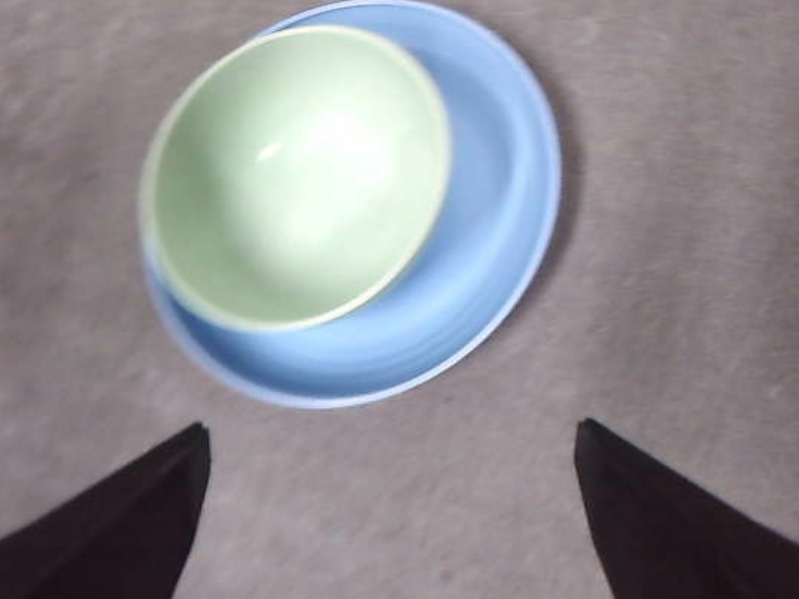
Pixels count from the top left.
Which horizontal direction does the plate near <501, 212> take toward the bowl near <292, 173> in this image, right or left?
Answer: left
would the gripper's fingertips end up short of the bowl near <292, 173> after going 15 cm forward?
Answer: yep
